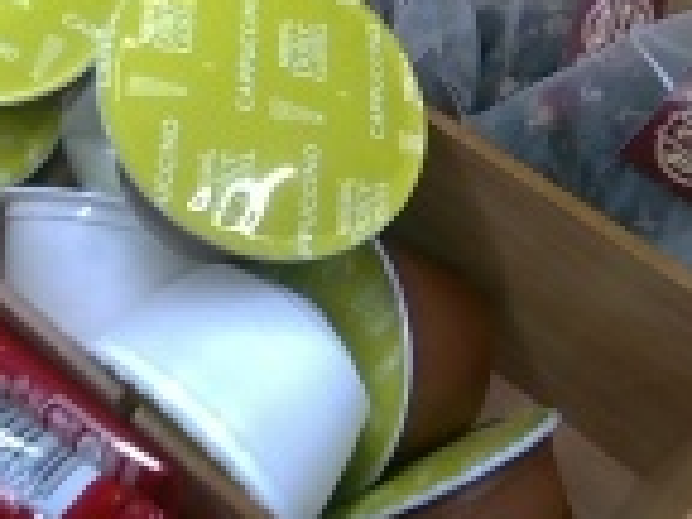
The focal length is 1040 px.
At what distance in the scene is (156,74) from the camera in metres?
0.154

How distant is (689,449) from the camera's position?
0.628 ft

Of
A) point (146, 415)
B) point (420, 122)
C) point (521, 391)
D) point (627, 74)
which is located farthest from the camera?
point (521, 391)

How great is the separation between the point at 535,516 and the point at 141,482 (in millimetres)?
62

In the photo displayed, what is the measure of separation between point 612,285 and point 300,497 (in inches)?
2.52

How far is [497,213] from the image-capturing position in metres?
0.186

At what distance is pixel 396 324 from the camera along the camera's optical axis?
177 millimetres

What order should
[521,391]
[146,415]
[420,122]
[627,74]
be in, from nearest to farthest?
1. [146,415]
2. [420,122]
3. [627,74]
4. [521,391]

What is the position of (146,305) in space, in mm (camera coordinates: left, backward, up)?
(32, -163, -7)

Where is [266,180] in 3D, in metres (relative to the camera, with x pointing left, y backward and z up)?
(0.012, -0.155, 0.012)

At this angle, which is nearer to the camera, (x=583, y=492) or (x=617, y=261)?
(x=617, y=261)

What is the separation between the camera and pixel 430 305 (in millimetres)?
190

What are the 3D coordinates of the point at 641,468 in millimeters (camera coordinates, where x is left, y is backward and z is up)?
(-56, -218, -40)

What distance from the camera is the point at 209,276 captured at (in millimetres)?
165

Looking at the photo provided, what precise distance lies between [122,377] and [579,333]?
88 mm

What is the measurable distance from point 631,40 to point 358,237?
7.6 cm

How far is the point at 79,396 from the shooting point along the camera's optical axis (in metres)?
0.153

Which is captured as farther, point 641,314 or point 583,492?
point 583,492

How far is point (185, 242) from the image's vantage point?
0.159 meters

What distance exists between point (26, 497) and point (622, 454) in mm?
122

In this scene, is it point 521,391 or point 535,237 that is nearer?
point 535,237

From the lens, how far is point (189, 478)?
15.0 cm

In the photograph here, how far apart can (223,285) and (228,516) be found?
3.5cm
